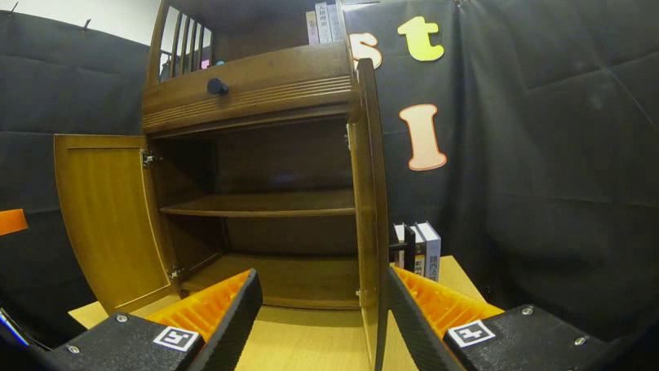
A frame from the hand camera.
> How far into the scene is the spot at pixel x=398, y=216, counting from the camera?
The camera is separated from the spot at pixel x=398, y=216 by 1078mm.
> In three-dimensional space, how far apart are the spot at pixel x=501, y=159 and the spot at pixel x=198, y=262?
The actual distance between the spot at pixel x=501, y=159 and the spot at pixel x=198, y=262 is close to 1130mm.
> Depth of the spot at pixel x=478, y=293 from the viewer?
Looking through the camera, the spot at pixel x=478, y=293 is about 601mm away.
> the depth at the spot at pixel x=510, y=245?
Measured from the camera, the spot at pixel x=510, y=245 is 759mm away.
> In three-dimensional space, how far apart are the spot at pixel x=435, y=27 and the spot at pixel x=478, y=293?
Between the spot at pixel x=435, y=27 and the spot at pixel x=478, y=293, the distance is 1293mm.
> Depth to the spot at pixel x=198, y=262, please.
The estimated depth of the spot at pixel x=198, y=262 from the camera is 729mm.
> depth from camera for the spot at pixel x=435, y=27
Relative to the camera, the spot at pixel x=435, y=27 sits at a depth of 981mm.
